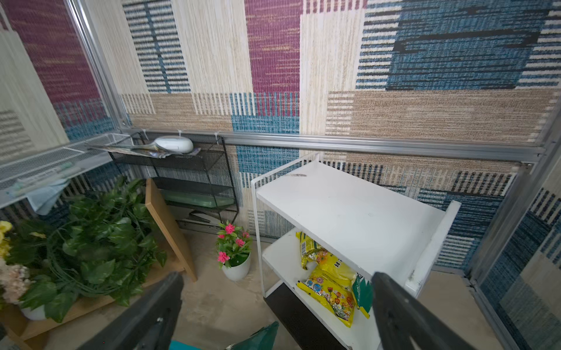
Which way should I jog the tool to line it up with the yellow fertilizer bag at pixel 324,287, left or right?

The yellow fertilizer bag at pixel 324,287? right.

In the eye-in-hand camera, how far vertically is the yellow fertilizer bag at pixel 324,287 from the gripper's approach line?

It's 26.9 cm down.

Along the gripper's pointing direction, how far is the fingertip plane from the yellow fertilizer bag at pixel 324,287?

Roughly 19.0 cm ahead of the tips.

